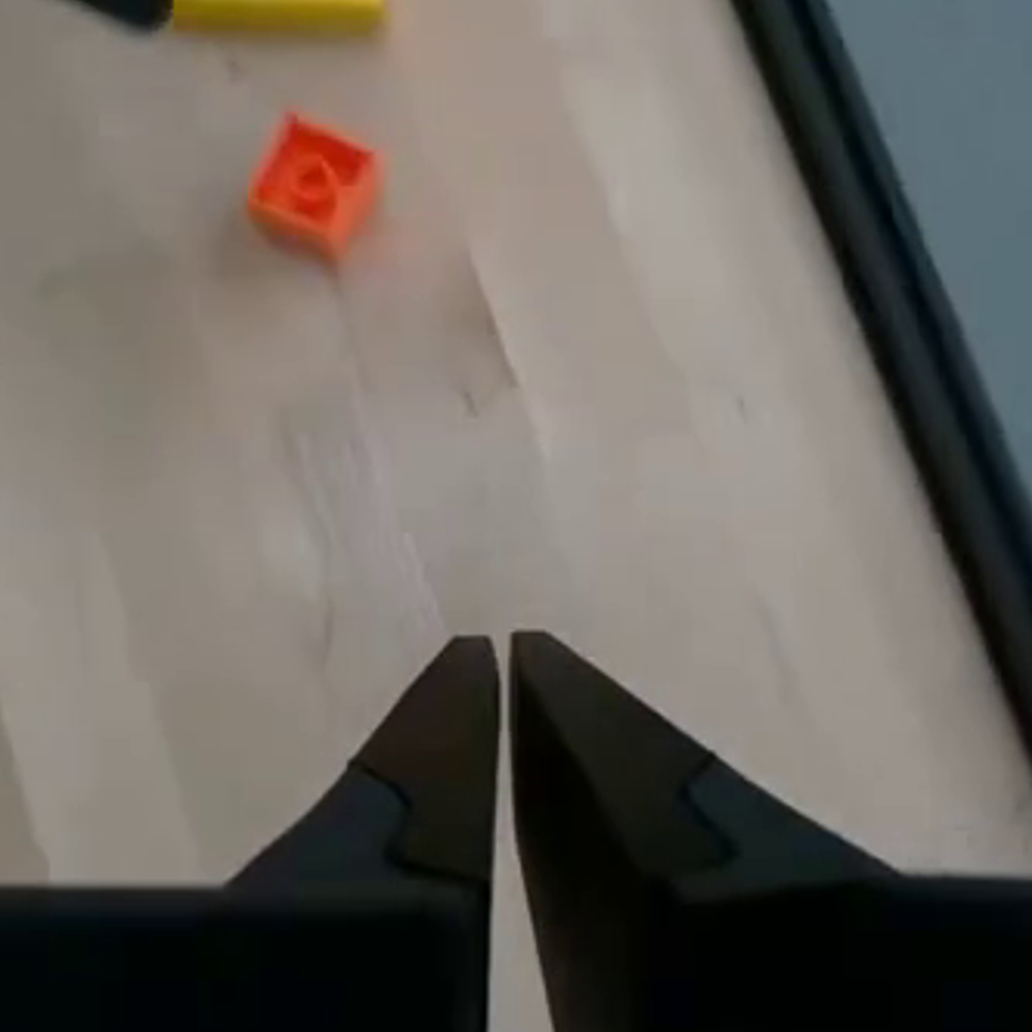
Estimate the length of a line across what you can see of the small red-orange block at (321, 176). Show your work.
Physical size ≈ 3.6 cm
Endpoints: (289, 239), (341, 137)
Apparent size = √((341 - 289)² + (239 - 137)²) = 114 px
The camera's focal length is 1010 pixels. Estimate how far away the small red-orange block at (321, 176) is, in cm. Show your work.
Distance from the camera = focal length × physical size / apparent size = 1010 × 3.6 / 114 = 31.9 cm
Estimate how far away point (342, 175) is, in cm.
32.0
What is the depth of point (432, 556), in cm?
32.1
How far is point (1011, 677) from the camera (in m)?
0.307
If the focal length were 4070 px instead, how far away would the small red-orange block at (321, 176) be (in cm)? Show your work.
Distance from the camera = focal length × physical size / apparent size = 4070 × 3.6 / 114 = 128.5 cm
